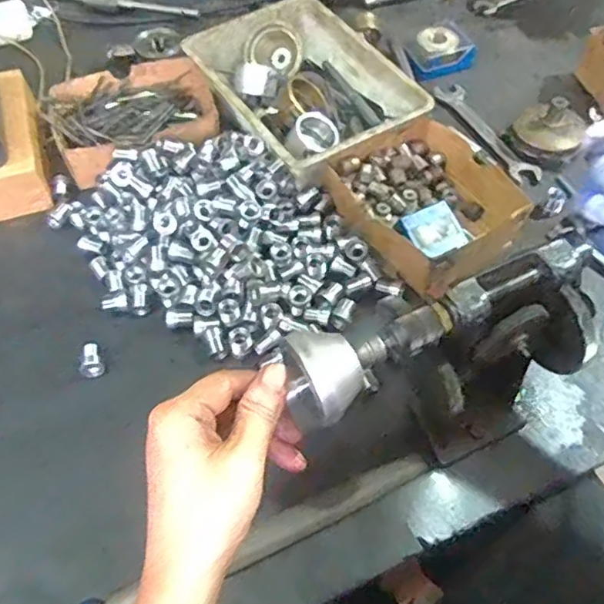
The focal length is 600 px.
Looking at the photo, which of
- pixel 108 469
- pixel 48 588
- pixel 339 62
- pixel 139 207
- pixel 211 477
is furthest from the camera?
pixel 339 62

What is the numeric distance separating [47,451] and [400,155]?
442mm

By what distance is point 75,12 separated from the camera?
2.719 feet

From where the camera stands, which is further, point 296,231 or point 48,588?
point 296,231

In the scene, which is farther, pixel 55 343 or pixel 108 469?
pixel 55 343

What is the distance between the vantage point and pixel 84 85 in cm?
66.8

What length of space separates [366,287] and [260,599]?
274 millimetres

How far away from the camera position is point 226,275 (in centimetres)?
55.2

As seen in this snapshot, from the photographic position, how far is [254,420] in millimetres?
301

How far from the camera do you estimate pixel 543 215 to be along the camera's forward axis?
0.631m

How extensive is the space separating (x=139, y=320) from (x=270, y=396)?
264mm

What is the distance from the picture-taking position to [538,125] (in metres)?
0.659

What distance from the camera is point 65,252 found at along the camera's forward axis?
588 millimetres

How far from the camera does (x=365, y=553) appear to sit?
1.422ft

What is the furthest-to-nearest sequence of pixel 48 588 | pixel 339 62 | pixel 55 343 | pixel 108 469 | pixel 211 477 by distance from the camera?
1. pixel 339 62
2. pixel 55 343
3. pixel 108 469
4. pixel 48 588
5. pixel 211 477

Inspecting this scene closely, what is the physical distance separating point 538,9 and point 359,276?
530 millimetres

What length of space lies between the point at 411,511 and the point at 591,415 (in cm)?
17.6

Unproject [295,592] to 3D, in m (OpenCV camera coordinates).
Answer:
(-0.005, 0.205, 0.419)

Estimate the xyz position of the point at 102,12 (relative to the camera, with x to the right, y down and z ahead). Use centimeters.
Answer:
(-28.0, -40.5, 83.1)

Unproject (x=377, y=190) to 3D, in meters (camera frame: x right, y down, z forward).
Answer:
(0.075, -0.112, 0.606)

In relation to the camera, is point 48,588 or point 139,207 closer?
point 48,588

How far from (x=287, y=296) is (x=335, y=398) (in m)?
0.239

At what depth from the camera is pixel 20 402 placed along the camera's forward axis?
498mm
